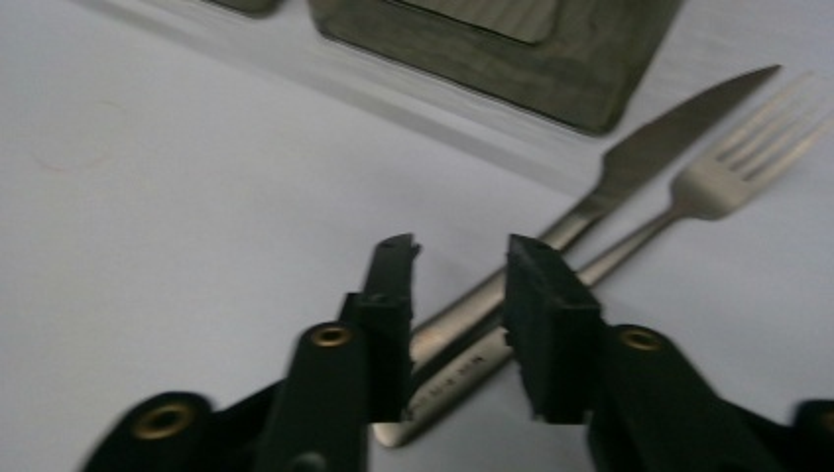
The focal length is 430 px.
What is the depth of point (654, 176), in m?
0.16
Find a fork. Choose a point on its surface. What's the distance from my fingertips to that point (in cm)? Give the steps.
Where the fingertips would meet: pixel (449, 268), depth ~ 11.2 cm
Fork: pixel (736, 170), depth ~ 15.3 cm
Ahead = object depth - fingertip depth = 15.3 - 11.2 = 4.1 cm
Right of the fingertips ~ 10.7 cm
Down from the fingertips ~ -3.2 cm
Total distance = sqrt(ahead**2 + right**2 + down**2) = sqrt(4.1**2 + 10.7**2 + (-3.2)**2) = 11.9 cm
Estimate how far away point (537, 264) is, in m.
0.09
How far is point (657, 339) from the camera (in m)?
0.07
